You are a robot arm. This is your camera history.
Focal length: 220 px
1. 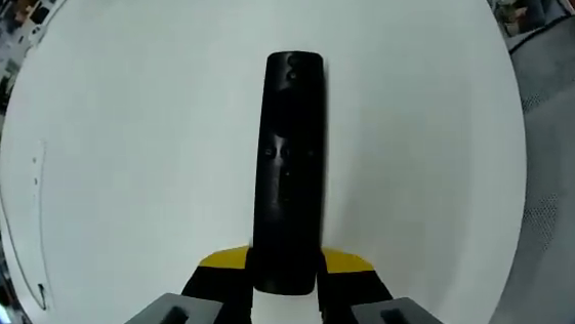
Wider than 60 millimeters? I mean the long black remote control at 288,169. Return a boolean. false
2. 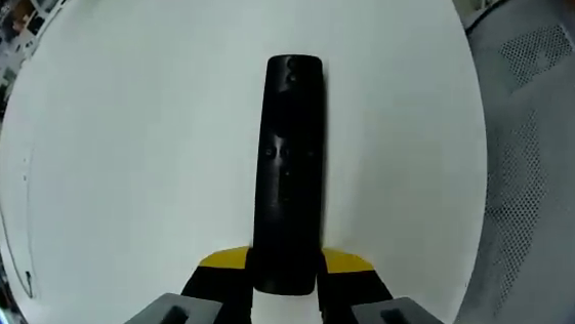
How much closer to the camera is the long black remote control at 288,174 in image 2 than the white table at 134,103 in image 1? 40 millimeters
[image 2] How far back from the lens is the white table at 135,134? 151 millimeters
